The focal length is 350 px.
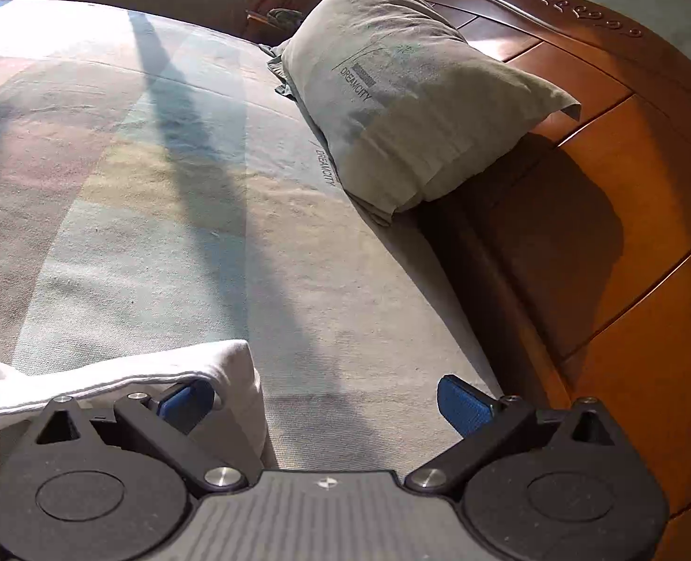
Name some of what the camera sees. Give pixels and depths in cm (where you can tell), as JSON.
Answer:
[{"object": "pillow", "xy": [415, 109], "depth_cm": 43.8}, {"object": "shirt", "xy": [199, 367]}, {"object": "wooden headboard", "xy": [621, 217], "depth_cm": 34.5}]

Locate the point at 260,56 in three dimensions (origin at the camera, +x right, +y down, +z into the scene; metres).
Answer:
(-0.265, -0.735, 0.948)

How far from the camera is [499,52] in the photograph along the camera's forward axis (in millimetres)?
603

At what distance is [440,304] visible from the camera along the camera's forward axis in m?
0.449

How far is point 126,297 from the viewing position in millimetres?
217

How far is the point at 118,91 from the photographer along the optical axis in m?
0.379

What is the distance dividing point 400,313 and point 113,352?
28.7cm

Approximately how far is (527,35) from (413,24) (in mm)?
311

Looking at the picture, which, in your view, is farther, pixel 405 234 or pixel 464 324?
pixel 405 234

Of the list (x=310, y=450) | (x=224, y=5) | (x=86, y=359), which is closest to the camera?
(x=86, y=359)

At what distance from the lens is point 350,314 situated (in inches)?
13.26

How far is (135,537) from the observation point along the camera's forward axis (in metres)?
0.035

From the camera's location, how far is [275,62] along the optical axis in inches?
33.96

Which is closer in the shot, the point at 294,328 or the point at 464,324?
the point at 294,328

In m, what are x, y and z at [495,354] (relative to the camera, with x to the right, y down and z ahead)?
(0.200, 0.097, 0.430)

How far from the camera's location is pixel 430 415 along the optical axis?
0.302 m

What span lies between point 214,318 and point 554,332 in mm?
392

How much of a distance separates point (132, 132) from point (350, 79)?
346mm
